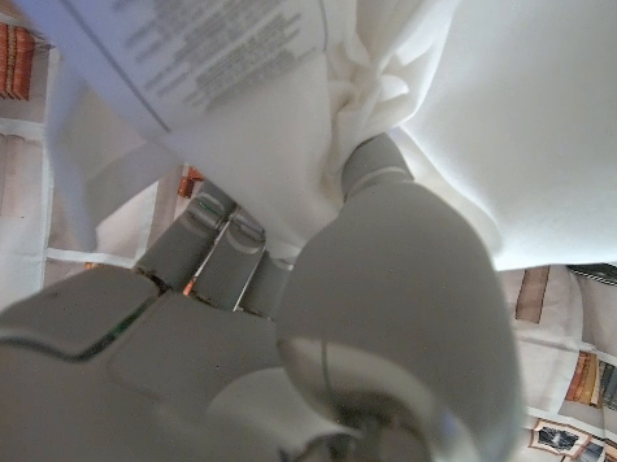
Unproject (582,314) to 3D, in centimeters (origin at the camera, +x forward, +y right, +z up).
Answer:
(65.9, 58.2, -16.7)

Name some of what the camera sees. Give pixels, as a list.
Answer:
- cloth (529,116)

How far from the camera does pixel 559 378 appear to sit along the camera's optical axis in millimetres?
655

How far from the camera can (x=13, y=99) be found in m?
0.450

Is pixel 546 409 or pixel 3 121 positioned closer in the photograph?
pixel 3 121

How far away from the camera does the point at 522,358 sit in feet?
2.087

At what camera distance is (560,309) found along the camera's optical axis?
64.2 cm

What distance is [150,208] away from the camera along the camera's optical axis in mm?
503

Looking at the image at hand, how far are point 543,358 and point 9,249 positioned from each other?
1068 millimetres

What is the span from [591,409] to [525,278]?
1.089 feet

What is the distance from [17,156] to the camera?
460 millimetres

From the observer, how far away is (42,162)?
46.8 centimetres

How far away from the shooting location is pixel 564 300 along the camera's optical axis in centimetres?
64.5

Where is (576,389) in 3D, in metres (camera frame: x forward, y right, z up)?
(0.669, 0.584, -0.325)

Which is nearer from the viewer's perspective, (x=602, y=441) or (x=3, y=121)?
(x=3, y=121)

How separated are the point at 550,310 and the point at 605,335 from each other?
186 millimetres

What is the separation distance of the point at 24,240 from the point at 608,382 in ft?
4.043
